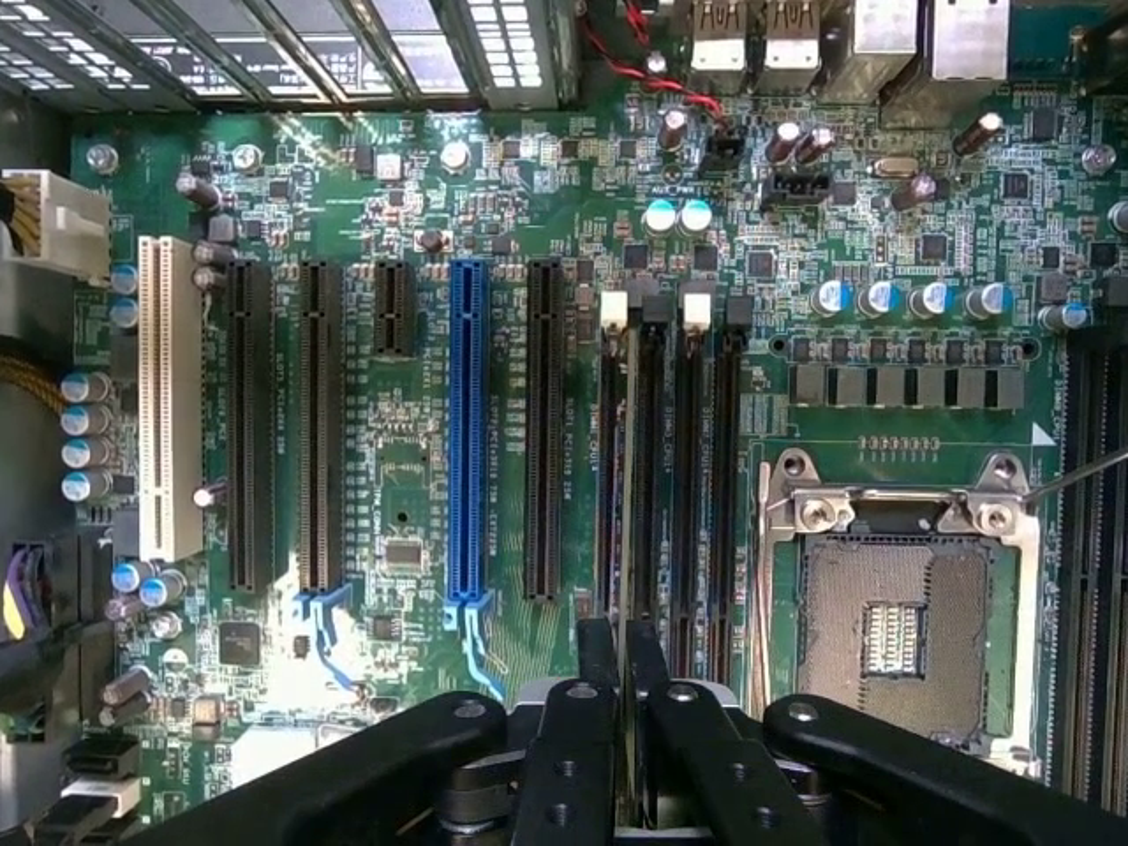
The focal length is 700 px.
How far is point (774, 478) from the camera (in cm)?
18.7
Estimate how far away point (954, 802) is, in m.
0.080
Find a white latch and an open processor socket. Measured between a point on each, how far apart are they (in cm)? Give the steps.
White latch: pixel (612, 312), depth ~ 17.1 cm
Open processor socket: pixel (892, 617), depth ~ 18.6 cm
Gap in the image plane ~ 11.1 cm
Depth gap = 18.6 - 17.1 = 1.5 cm
Straight-line distance = sqrt(gap in the image plane**2 + depth gap**2) = sqrt(11.1**2 + 1.5**2) = 11.2 cm
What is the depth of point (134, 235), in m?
0.194
